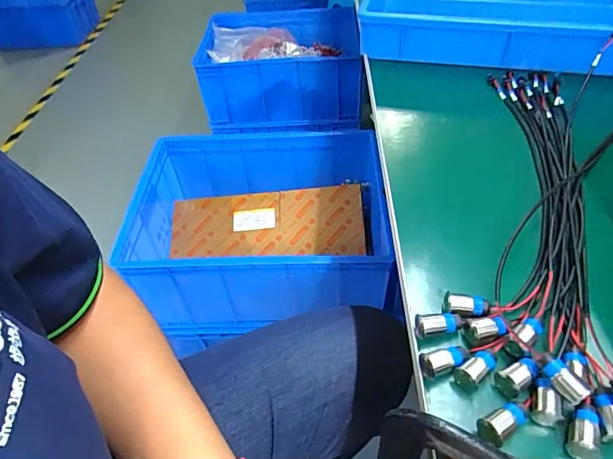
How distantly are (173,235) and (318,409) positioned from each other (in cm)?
67.2

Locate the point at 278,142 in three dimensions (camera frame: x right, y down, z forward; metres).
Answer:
(-0.068, -0.212, 1.086)

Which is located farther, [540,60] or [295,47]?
[295,47]

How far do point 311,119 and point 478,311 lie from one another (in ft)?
3.867

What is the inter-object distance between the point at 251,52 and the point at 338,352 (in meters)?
1.317

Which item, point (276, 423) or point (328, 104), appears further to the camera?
point (328, 104)

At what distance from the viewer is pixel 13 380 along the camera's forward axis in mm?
185

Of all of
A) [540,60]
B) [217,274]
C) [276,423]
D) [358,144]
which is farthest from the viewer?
[358,144]

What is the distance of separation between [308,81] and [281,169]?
0.406m

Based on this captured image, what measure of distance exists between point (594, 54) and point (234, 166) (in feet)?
2.516

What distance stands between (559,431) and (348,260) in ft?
1.658

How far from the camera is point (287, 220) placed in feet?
3.410

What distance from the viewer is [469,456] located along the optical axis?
293mm

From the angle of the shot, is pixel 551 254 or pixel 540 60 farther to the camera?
pixel 540 60

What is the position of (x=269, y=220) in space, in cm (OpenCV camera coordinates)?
(-8.6, -2.1, 104.2)

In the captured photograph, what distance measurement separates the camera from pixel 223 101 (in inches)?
57.23

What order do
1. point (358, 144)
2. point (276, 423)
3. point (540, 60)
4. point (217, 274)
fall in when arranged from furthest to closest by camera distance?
point (358, 144) → point (217, 274) → point (540, 60) → point (276, 423)

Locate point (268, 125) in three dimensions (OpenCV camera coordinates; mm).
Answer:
(-126, -346, 1491)

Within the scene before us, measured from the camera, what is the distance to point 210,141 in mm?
1072

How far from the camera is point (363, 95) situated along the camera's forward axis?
1363 millimetres

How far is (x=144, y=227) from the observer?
0.956 meters

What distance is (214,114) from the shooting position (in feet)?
4.861

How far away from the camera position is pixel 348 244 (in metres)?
1.014
